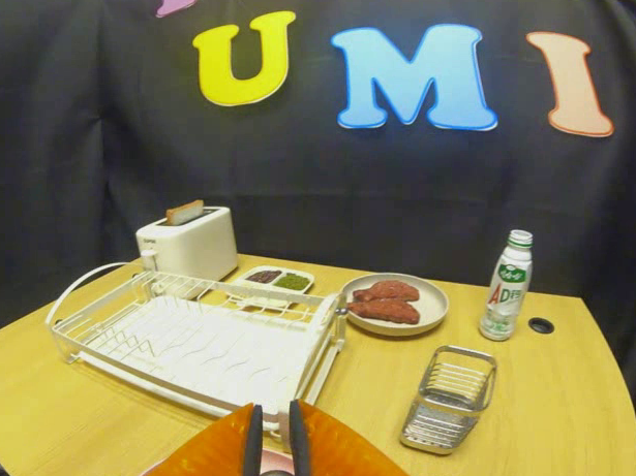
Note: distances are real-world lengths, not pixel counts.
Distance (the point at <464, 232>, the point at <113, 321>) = 734 mm.
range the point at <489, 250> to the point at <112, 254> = 1084 mm.
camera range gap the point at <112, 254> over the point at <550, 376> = 594 mm.
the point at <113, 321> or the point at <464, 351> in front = The point at <464, 351>.
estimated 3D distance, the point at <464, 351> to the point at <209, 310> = 428 mm.
